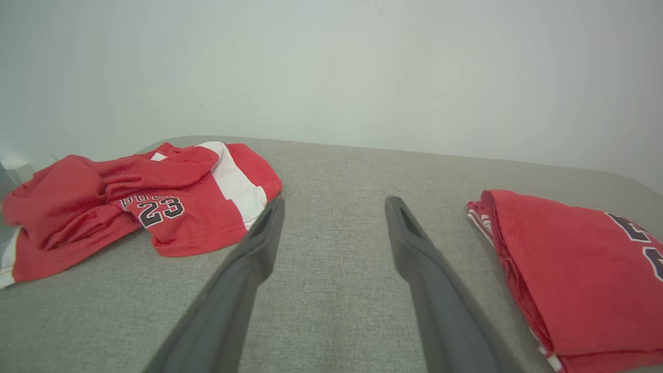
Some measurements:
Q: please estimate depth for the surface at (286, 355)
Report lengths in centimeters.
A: 17.9
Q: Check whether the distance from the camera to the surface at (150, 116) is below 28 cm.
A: no
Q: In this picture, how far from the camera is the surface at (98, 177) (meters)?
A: 0.243
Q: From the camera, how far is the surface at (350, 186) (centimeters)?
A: 34.2
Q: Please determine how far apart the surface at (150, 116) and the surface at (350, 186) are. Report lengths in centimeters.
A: 59.8
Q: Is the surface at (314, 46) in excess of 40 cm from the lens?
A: yes
